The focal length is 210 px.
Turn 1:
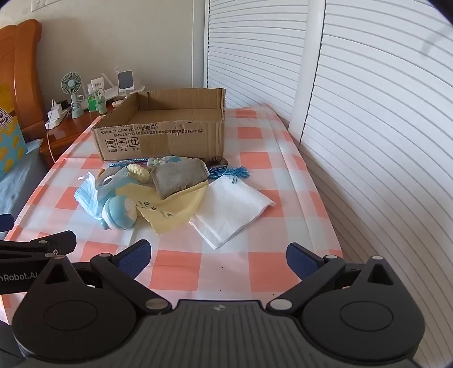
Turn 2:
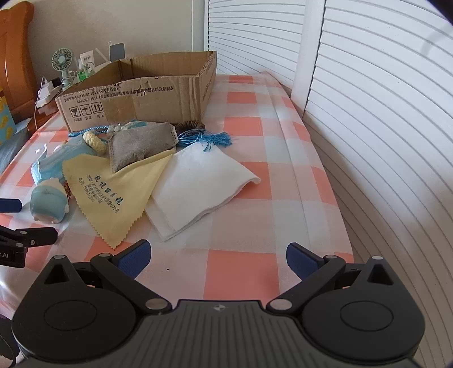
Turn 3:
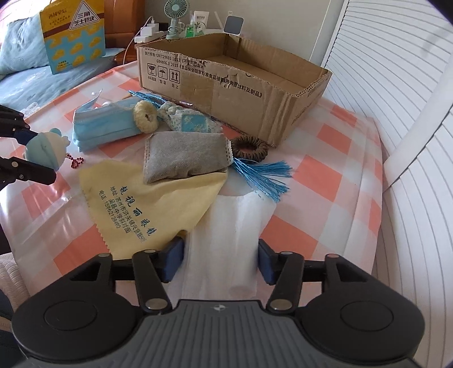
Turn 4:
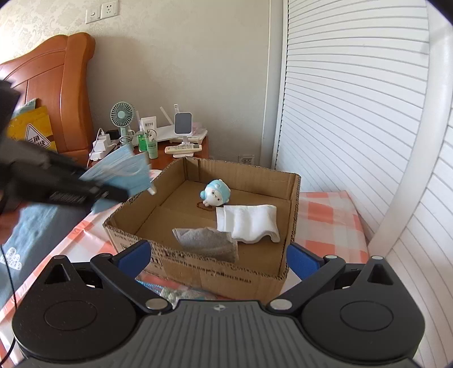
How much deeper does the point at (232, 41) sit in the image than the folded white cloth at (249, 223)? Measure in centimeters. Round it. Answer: By about 39 centimeters.
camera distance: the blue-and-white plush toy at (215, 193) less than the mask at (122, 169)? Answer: No.
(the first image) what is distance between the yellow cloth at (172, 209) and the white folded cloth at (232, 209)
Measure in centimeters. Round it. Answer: It comes to 8 centimeters.
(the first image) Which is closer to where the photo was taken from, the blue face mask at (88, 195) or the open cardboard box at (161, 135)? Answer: Pretty sure it's the blue face mask.
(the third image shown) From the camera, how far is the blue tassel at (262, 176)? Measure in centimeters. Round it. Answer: I'd say 21 centimeters.
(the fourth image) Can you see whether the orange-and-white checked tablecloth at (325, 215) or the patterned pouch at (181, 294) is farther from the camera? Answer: The orange-and-white checked tablecloth is the farther one.
